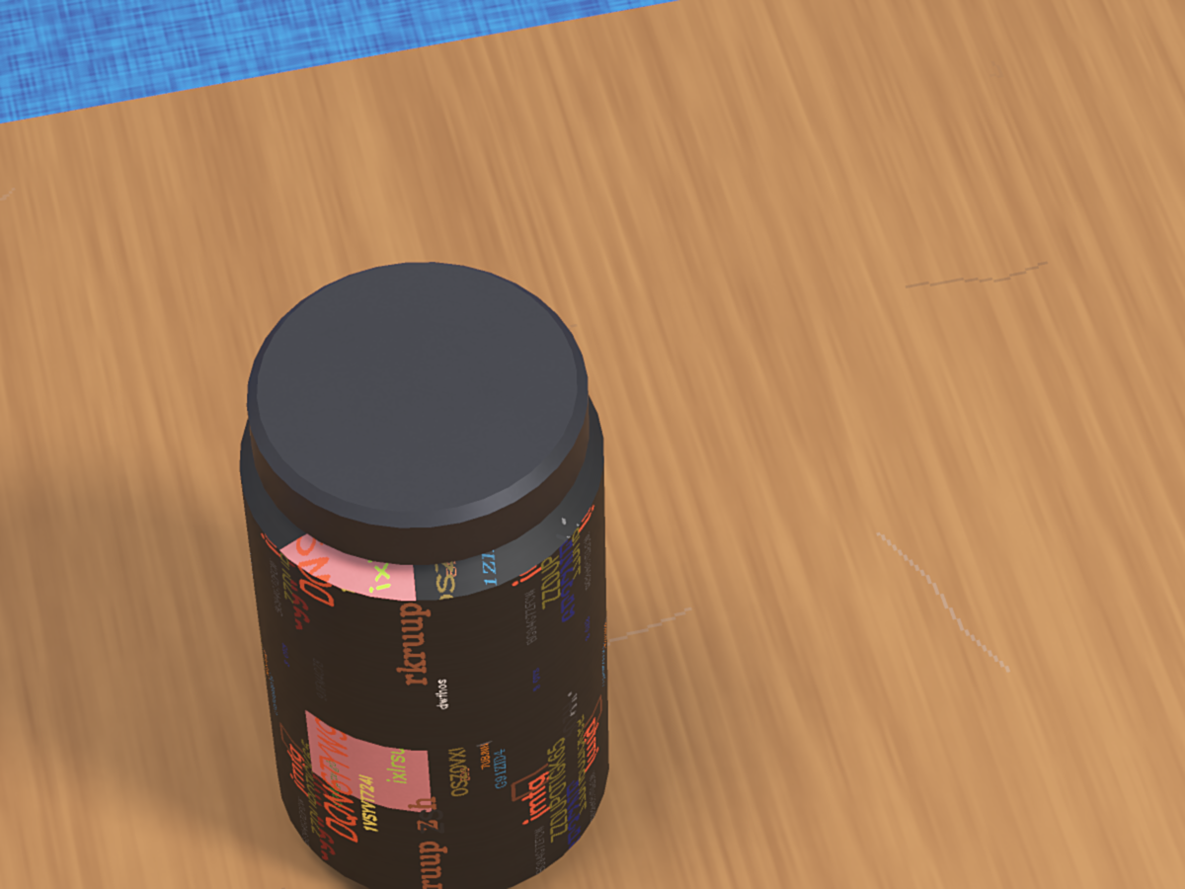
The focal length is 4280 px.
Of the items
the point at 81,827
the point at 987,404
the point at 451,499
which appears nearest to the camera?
the point at 451,499

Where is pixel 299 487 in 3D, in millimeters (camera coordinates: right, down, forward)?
(-52, 8, 759)

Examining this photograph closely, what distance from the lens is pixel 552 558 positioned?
774 mm

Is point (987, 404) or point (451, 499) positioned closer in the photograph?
point (451, 499)

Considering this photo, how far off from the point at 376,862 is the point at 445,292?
12.3cm

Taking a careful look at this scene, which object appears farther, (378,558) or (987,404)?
(987,404)

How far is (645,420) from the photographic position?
928mm

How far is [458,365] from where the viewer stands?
774 mm

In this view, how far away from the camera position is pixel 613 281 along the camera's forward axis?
3.124 ft

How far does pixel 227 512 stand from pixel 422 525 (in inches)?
6.55

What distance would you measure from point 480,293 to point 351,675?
0.244ft

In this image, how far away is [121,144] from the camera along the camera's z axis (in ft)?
3.213

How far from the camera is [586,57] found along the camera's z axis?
0.995m

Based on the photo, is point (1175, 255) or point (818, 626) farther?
point (1175, 255)

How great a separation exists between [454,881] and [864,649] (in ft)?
0.348

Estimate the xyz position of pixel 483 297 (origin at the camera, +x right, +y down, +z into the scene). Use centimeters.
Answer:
(-2.0, -2.7, 78.4)

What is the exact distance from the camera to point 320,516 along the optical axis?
760 mm

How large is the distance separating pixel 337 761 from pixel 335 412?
82mm

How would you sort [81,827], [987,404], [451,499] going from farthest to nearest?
[987,404] > [81,827] > [451,499]

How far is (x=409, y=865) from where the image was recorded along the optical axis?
0.836m

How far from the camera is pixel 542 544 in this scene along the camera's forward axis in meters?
0.772

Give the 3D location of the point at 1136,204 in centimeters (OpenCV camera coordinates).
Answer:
(12.2, -5.4, 96.4)
